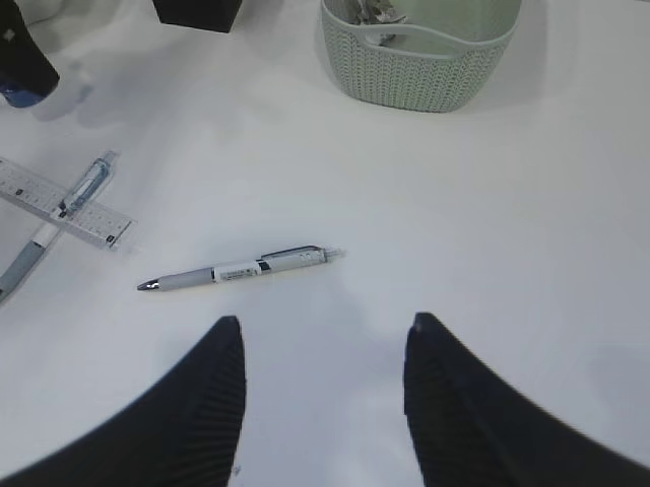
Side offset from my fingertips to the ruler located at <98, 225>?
I'd say 17.0 cm to the left.
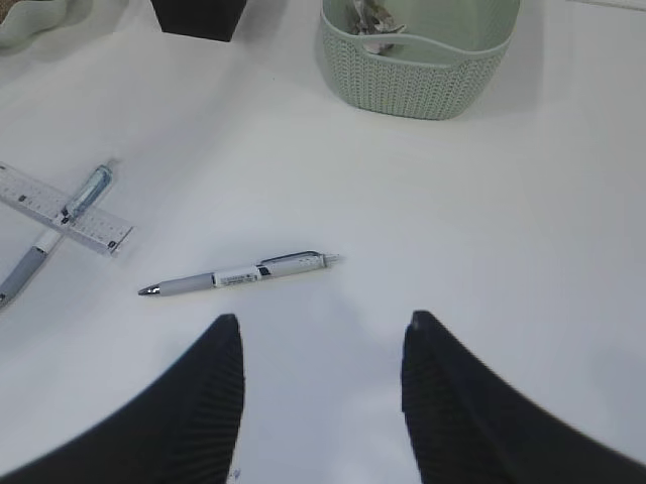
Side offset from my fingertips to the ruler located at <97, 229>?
I'd say 17.1 cm to the left.
